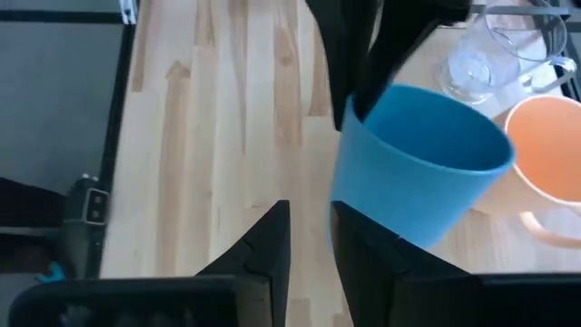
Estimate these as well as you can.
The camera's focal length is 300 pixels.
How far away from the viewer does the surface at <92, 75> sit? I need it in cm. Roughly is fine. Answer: Around 135 cm.
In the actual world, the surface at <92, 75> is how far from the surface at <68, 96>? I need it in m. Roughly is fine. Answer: It comes to 0.14 m.
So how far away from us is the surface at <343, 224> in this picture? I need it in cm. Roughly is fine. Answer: Somewhere near 9 cm.
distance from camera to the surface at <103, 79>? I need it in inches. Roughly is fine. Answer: It's roughly 53 in from the lens.
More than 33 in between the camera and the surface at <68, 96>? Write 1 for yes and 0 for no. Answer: 1
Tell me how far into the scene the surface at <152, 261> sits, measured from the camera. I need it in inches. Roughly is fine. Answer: Estimated at 15 in.
